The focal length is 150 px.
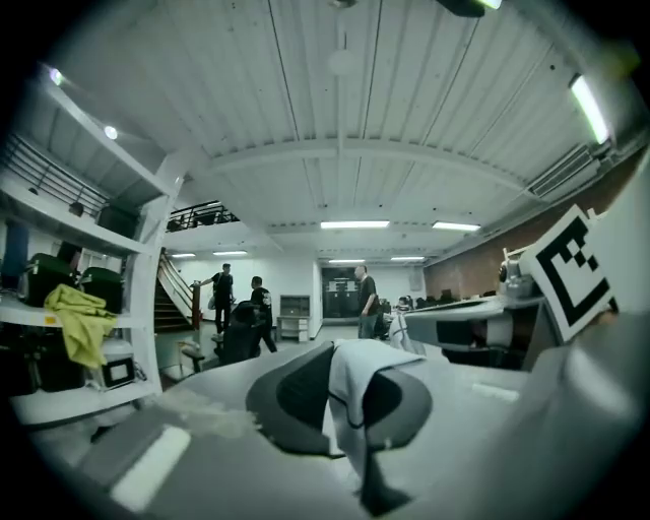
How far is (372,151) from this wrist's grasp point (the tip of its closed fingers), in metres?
1.816

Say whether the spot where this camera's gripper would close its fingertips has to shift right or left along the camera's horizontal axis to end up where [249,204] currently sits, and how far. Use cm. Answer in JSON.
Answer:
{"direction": "left", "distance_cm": 149.3}

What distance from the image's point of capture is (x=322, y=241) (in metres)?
4.327

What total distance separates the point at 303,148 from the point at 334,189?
0.938 m

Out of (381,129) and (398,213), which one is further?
(398,213)

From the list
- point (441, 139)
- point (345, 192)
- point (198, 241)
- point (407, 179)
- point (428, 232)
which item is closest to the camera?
point (441, 139)

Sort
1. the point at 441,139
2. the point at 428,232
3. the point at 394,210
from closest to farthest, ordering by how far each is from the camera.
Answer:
the point at 441,139 → the point at 394,210 → the point at 428,232

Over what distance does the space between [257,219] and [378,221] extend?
236.2cm

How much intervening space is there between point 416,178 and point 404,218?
1.262 m

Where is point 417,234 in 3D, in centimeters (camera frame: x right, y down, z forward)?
(236.7, -87.0, 380.3)

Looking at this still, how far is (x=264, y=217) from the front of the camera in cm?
298.4

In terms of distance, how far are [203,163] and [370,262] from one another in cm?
487.5

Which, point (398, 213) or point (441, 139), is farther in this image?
point (398, 213)

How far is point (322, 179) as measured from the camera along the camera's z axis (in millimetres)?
2017

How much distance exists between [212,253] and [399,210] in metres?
5.413

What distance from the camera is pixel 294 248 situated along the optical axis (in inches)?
178.67

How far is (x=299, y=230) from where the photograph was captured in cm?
337.0

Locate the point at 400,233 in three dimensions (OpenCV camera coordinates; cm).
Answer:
(183.5, -86.7, 378.3)

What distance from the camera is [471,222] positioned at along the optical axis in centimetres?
292.1

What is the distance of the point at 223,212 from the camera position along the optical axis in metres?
3.843

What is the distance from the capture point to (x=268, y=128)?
1202mm

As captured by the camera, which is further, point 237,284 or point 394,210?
point 237,284

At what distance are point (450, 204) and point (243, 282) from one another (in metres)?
5.600

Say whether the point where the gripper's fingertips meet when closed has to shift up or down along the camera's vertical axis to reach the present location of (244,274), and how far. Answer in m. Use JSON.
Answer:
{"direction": "down", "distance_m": 0.218}

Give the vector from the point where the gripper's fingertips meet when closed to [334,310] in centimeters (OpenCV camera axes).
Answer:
(12.7, 154.0, 525.7)

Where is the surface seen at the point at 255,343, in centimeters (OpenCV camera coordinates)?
(-70.1, 72.5, 125.2)

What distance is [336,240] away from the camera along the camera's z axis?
4298mm
